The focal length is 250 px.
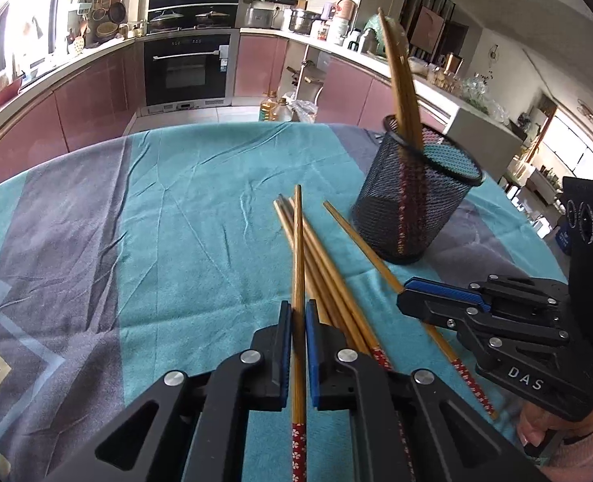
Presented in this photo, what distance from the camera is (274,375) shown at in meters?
0.073

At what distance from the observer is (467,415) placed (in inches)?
1.75

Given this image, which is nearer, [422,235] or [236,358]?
[236,358]

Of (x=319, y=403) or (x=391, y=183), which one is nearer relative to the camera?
(x=319, y=403)

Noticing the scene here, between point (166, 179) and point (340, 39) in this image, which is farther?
point (340, 39)

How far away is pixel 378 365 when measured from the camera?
72 millimetres

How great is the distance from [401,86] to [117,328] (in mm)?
272

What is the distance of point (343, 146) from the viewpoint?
0.984 ft

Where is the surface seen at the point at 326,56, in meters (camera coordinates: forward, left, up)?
(1.139, -0.172, 1.064)

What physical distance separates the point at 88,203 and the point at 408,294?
0.914ft

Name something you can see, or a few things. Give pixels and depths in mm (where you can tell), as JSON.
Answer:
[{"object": "oven", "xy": [189, 70], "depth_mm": 1642}, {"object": "black mesh holder", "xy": [416, 210]}, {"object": "loose chopsticks", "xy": [331, 278], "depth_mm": 174}]

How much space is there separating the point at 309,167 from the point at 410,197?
0.135 metres

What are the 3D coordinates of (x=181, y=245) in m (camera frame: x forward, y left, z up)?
(0.171, 0.086, -0.003)

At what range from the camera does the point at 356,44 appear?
3.215 feet

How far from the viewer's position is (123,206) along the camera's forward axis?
0.182 m

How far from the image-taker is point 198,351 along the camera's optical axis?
0.418 feet

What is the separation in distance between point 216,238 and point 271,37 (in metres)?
2.293

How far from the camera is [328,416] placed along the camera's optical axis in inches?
4.57
